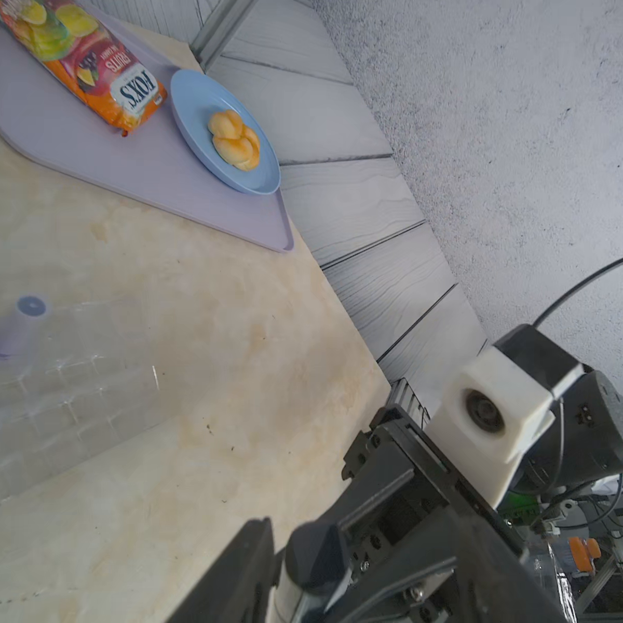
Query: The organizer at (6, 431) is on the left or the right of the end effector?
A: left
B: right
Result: A
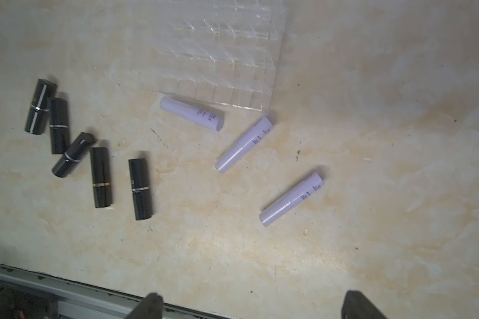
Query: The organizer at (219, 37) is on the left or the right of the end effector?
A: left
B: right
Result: A
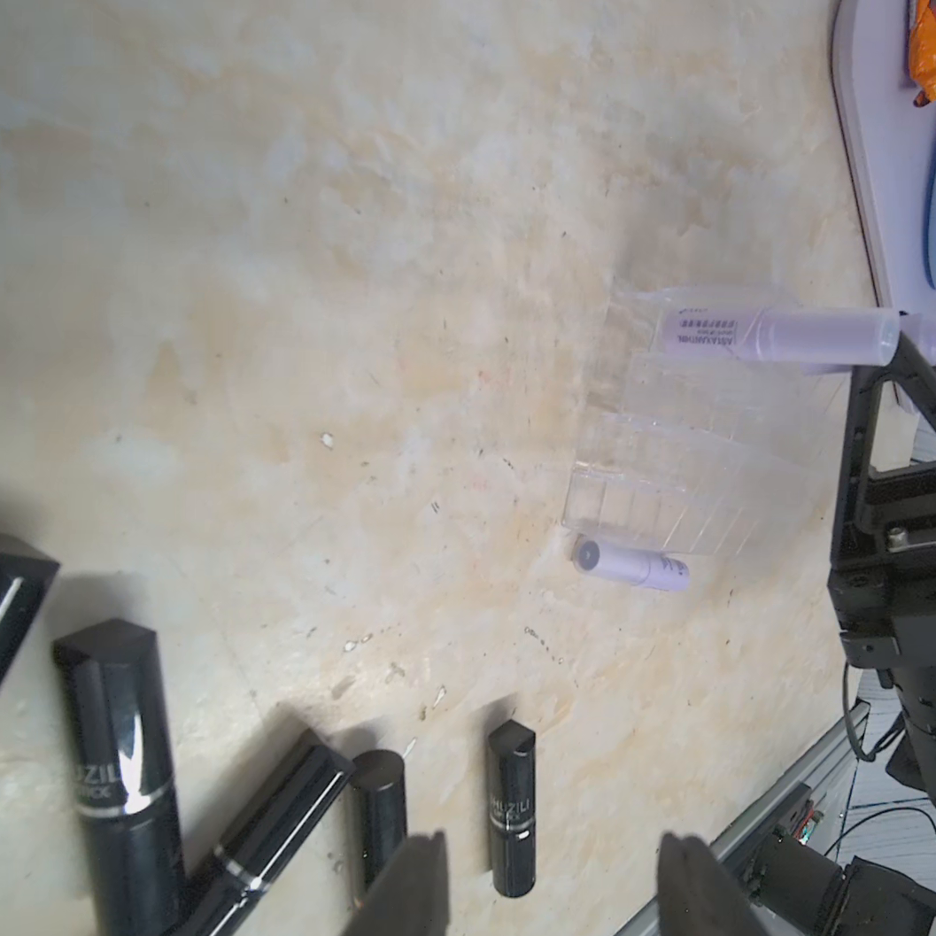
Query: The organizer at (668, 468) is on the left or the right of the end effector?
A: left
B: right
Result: B
